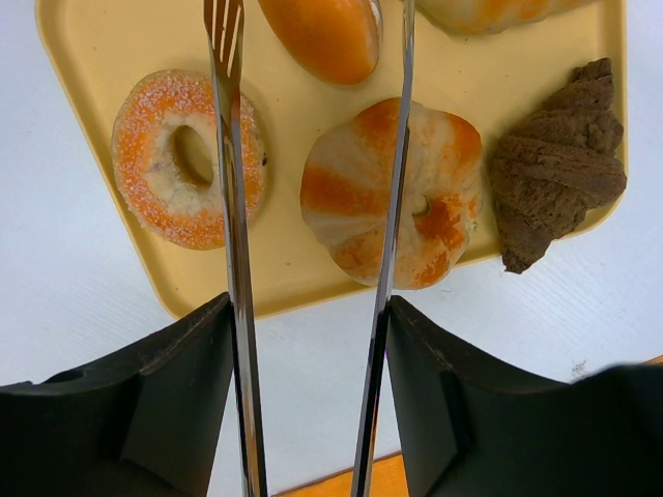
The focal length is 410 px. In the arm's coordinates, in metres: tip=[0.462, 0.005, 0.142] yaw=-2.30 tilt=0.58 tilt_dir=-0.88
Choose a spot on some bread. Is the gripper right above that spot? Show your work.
Bread: at (333, 36)
Where the gripper would land: (301, 226)
Offset right in the picture: about 0.015 m
Offset up in the picture: about 0.102 m
Picture right, in the arm's axes = (cos(yaw), sin(yaw)) = (cos(-2.30), sin(-2.30)) = (-0.666, -0.746)
Picture up, in the arm's axes = (-sin(yaw), cos(yaw)) = (0.746, -0.666)
Move = offset right * picture right + offset up * picture up = 0.015 * (-0.666, -0.746) + 0.102 * (0.746, -0.666) = (0.066, -0.079) m
Goal = tip + move = (0.462, 0.005) + (0.066, -0.079) = (0.528, -0.074) m
Distance to move = sqrt(0.066^2 + (-0.079)^2) = 0.103 m
Lined up (within 0.02 m)? 0.103 >= 0.02, so no
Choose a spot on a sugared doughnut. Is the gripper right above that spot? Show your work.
Sugared doughnut: at (180, 207)
Where the gripper would land: (301, 226)
Offset right in the picture: about -0.066 m
Offset up in the picture: about 0.019 m
Picture right, in the arm's axes = (cos(yaw), sin(yaw)) = (cos(-2.30), sin(-2.30)) = (-0.666, -0.746)
Picture up, in the arm's axes = (-sin(yaw), cos(yaw)) = (0.746, -0.666)
Move = offset right * picture right + offset up * picture up = -0.066 * (-0.666, -0.746) + 0.019 * (0.746, -0.666) = (0.058, 0.037) m
Goal = tip + move = (0.462, 0.005) + (0.058, 0.037) = (0.520, 0.042) m
Distance to move = sqrt(0.058^2 + 0.037^2) = 0.069 m
Lined up (within 0.02 m)? 0.069 >= 0.02, so no
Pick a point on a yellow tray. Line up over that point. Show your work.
Yellow tray: at (102, 44)
Where the gripper would land: (301, 226)
Offset right in the picture: about -0.108 m
Offset up in the picture: about 0.105 m
Picture right, in the arm's axes = (cos(yaw), sin(yaw)) = (cos(-2.30), sin(-2.30)) = (-0.666, -0.746)
Picture up, in the arm's axes = (-sin(yaw), cos(yaw)) = (0.746, -0.666)
Move = offset right * picture right + offset up * picture up = -0.108 * (-0.666, -0.746) + 0.105 * (0.746, -0.666) = (0.150, 0.011) m
Goal = tip + move = (0.462, 0.005) + (0.150, 0.011) = (0.612, 0.016) m
Distance to move = sqrt(0.150^2 + 0.011^2) = 0.150 m
Lined up before moving (within 0.02 m)? 0.150 >= 0.02, so no
